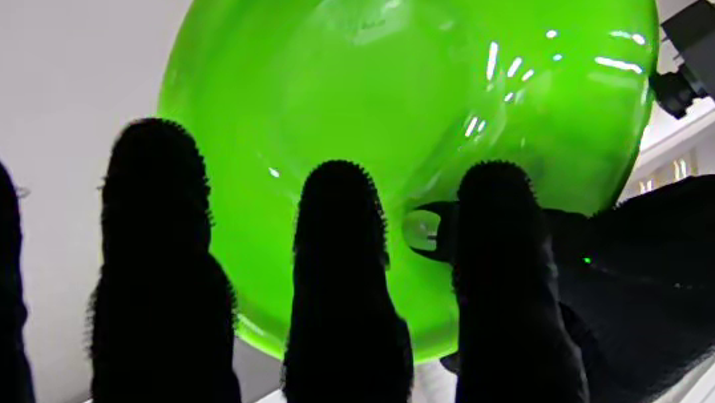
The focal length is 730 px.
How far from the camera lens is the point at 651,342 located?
0.253 meters

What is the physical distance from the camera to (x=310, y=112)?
9.59 inches

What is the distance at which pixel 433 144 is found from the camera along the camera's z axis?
269 mm

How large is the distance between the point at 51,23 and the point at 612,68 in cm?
29.8

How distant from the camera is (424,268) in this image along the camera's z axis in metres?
0.278

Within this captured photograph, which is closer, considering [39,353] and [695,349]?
[695,349]

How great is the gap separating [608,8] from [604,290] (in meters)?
0.093

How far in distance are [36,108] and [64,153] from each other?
0.030 m

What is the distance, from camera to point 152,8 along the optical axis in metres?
0.419

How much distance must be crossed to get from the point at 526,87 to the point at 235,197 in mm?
113

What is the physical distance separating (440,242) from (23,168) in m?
0.248

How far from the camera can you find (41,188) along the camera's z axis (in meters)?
0.396

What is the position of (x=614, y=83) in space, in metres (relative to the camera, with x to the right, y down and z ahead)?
(0.089, -0.042, 0.260)

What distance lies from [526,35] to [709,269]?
96 mm

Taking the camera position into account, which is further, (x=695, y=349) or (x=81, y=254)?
(x=81, y=254)

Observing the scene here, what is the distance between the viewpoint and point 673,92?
0.249m

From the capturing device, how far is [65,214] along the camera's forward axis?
40.4cm

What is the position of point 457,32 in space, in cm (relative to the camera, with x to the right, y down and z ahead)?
(3.5, -5.9, 25.2)

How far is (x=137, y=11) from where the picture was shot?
414mm

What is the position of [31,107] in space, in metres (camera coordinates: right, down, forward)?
(-0.183, -0.053, 0.389)
